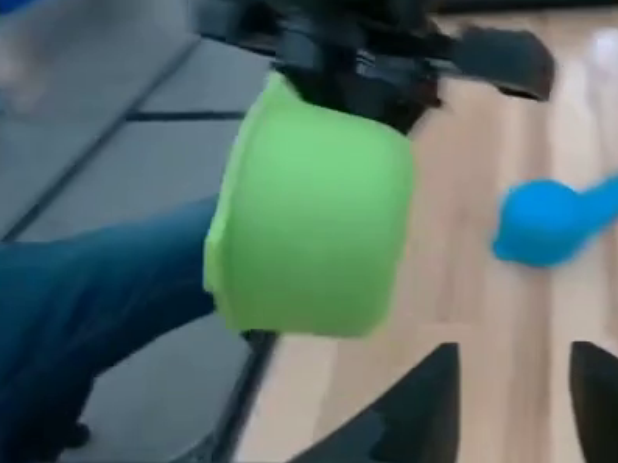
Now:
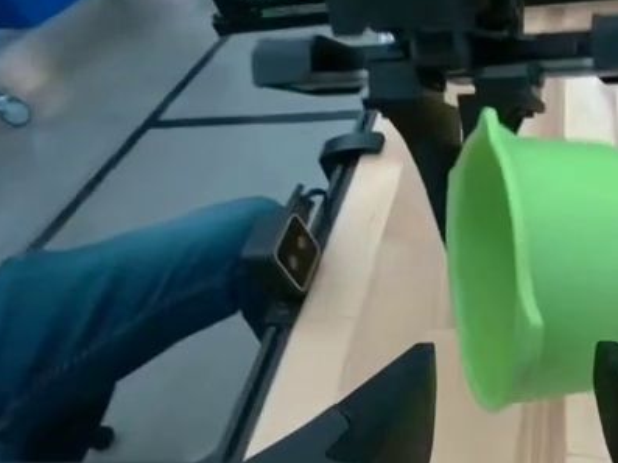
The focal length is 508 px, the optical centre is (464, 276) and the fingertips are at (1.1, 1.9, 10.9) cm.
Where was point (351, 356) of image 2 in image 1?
[341, 350]
